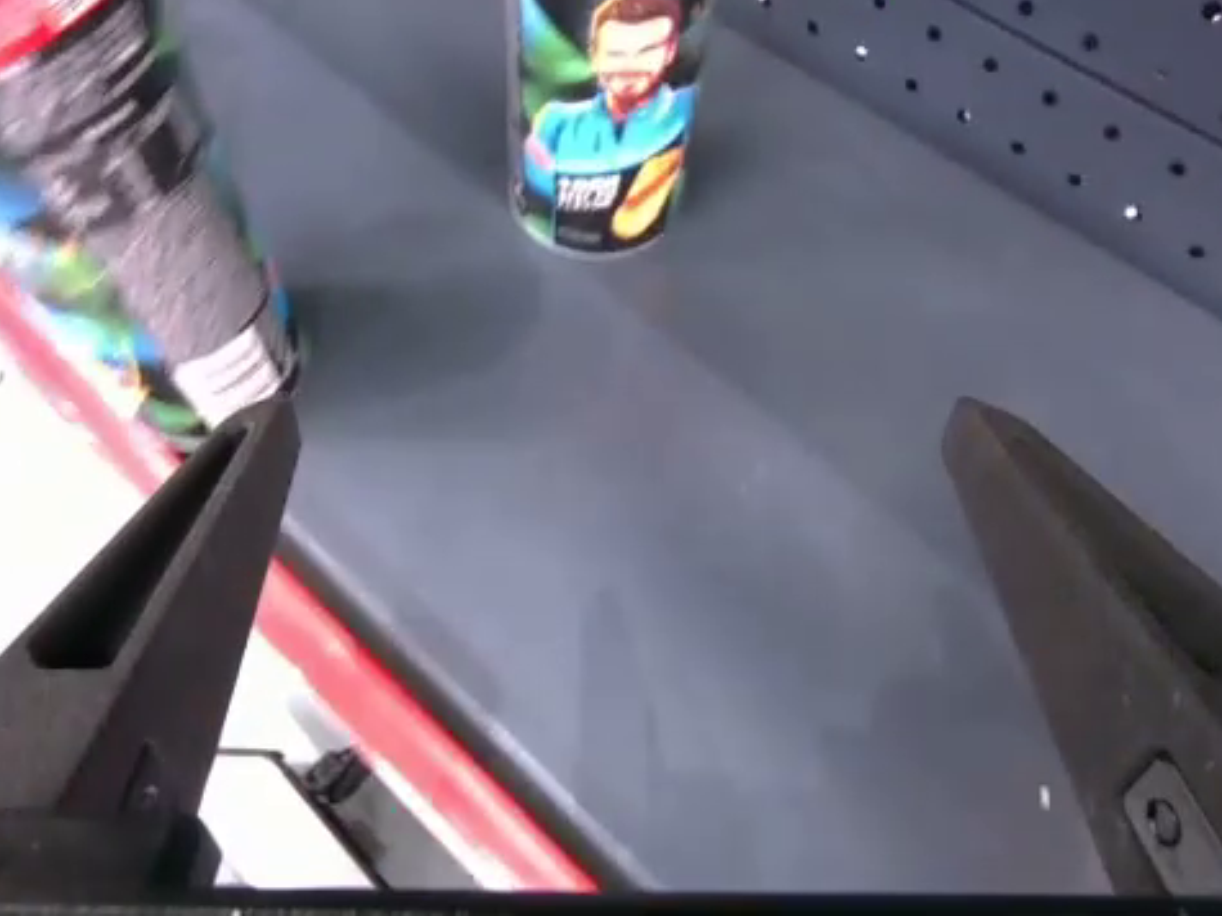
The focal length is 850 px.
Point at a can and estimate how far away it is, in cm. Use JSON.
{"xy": [603, 42], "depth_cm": 23.5}
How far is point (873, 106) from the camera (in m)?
0.350
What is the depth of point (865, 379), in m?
0.290
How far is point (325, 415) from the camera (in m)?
0.282
